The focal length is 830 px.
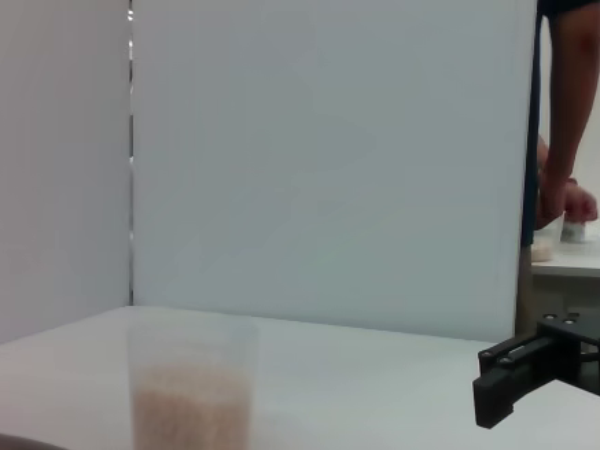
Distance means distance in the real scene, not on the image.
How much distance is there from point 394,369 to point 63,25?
1.357ft

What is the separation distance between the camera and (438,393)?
59.4 cm

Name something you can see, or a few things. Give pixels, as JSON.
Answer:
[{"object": "person", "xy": [571, 76]}]

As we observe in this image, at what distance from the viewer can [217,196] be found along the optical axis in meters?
0.834

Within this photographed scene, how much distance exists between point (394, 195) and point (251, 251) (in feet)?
0.510

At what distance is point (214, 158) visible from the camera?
2.724 ft

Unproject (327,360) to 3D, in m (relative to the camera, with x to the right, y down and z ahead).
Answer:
(0.022, 0.110, 0.674)

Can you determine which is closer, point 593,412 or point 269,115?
point 593,412

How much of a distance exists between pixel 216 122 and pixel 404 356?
0.301 meters

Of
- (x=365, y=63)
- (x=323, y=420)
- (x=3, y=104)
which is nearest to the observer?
(x=323, y=420)

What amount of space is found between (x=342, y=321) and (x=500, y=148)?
219 millimetres

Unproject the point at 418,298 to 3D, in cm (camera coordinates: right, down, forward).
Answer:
(11.0, 6.8, 77.3)

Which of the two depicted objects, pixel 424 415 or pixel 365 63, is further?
pixel 365 63

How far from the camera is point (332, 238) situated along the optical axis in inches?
31.33

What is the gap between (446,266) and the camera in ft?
2.498

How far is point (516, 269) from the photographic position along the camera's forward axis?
0.745 m

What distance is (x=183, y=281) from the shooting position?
0.856 meters

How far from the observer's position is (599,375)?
331 mm
